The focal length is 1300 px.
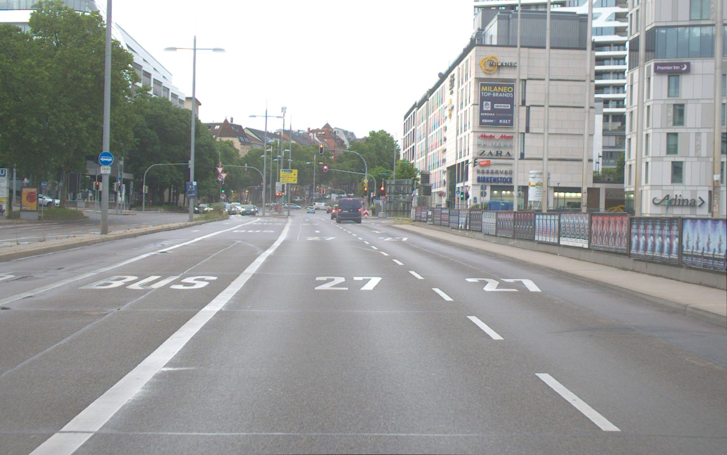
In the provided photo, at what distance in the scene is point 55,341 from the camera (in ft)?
46.6

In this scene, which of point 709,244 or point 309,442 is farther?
point 709,244

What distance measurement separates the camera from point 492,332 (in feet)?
50.6

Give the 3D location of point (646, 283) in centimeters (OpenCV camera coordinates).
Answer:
(506, 106, 2300)

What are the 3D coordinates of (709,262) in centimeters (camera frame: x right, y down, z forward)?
(620, 69, 2309)

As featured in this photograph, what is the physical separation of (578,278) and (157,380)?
16.9 m

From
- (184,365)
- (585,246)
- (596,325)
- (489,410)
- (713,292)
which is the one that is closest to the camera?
(489,410)

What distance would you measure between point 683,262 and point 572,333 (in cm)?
1018

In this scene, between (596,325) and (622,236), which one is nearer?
(596,325)

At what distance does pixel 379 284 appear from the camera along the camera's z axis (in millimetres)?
24048

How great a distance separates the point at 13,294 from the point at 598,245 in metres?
16.6

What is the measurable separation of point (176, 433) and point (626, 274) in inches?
721

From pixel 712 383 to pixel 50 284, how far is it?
14.5 m

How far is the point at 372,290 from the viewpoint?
2241cm

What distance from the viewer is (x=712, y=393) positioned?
1073 cm

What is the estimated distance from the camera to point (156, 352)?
43.5 feet

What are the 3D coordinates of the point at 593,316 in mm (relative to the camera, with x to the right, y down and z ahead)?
(3183, 1272, 17759)

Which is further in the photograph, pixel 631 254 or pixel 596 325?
pixel 631 254

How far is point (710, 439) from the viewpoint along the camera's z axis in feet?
27.9

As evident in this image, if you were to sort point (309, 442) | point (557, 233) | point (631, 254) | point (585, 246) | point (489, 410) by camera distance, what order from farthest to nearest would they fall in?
1. point (557, 233)
2. point (585, 246)
3. point (631, 254)
4. point (489, 410)
5. point (309, 442)

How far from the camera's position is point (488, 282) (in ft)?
82.0

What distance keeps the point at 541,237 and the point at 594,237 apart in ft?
27.0

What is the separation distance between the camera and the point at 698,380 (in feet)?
37.3
